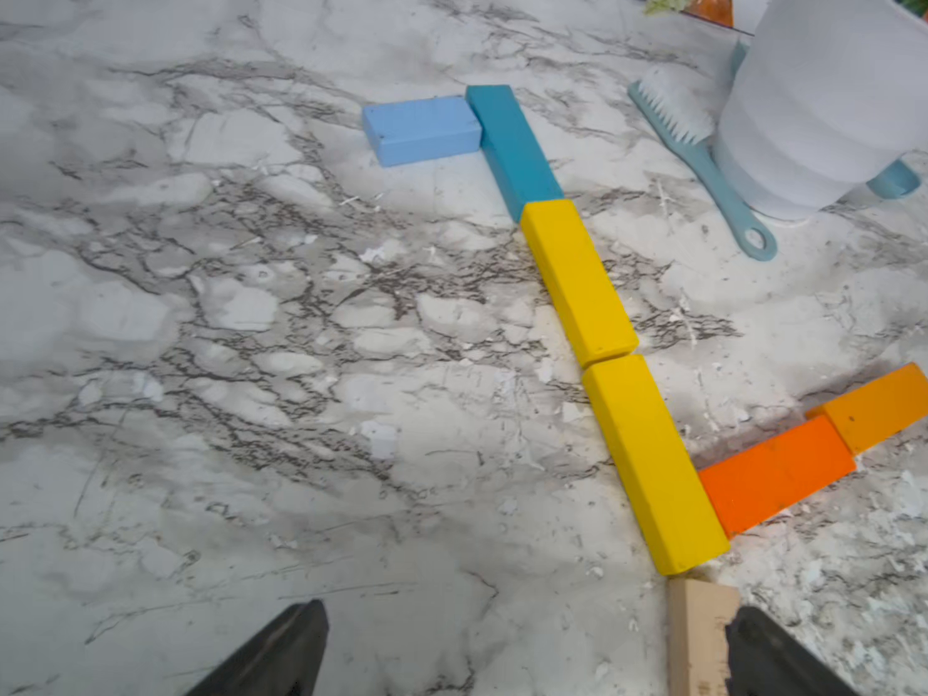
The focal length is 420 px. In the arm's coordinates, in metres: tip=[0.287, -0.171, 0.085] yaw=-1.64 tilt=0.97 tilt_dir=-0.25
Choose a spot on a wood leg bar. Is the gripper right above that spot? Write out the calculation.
Wood leg bar: pixel (697, 664)
Where the gripper would land: (470, 620)
Offset right in the image ~ 0.084 m
Offset up in the image ~ -0.014 m
Image right, in the arm's axes = (cos(yaw), sin(yaw)) = (cos(-1.64), sin(-1.64)) = (-0.069, -0.998)
Image up, in the arm's axes = (-sin(yaw), cos(yaw)) = (0.998, -0.069)
Move = offset right * image right + offset up * image up = 0.084 * (-0.069, -0.998) + (-0.014) * (0.998, -0.069) = (-0.020, -0.083) m
Target = tip + move = (0.287, -0.171) + (-0.020, -0.083) = (0.267, -0.254) m
Length of the move = sqrt((-0.020)**2 + (-0.083)**2) = 0.085 m
Lined up (within 0.02 m)? 0.085 >= 0.02, so no
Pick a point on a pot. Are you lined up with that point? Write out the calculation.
Pot: pixel (844, 111)
Where the gripper would land: (470, 620)
Offset right in the image ~ 0.173 m
Offset up in the image ~ 0.221 m
Image right, in the arm's axes = (cos(yaw), sin(yaw)) = (cos(-1.64), sin(-1.64)) = (-0.069, -0.998)
Image up, in the arm's axes = (-sin(yaw), cos(yaw)) = (0.998, -0.069)
Move = offset right * image right + offset up * image up = 0.173 * (-0.069, -0.998) + 0.221 * (0.998, -0.069) = (0.209, -0.188) m
Target = tip + move = (0.287, -0.171) + (0.209, -0.188) = (0.496, -0.359) m
Length of the move = sqrt(0.209**2 + (-0.188)**2) = 0.281 m
Lined up (within 0.02 m)? 0.281 >= 0.02, so no
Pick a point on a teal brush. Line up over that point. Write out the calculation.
Teal brush: pixel (692, 150)
Where the gripper would land: (470, 620)
Offset right in the image ~ 0.142 m
Offset up in the image ~ 0.277 m
Image right, in the arm's axes = (cos(yaw), sin(yaw)) = (cos(-1.64), sin(-1.64)) = (-0.069, -0.998)
Image up, in the arm's axes = (-sin(yaw), cos(yaw)) = (0.998, -0.069)
Move = offset right * image right + offset up * image up = 0.142 * (-0.069, -0.998) + 0.277 * (0.998, -0.069) = (0.267, -0.161) m
Target = tip + move = (0.287, -0.171) + (0.267, -0.161) = (0.554, -0.332) m
Length of the move = sqrt(0.267**2 + (-0.161)**2) = 0.312 m
Already lined up (within 0.02 m)? 0.312 >= 0.02, so no
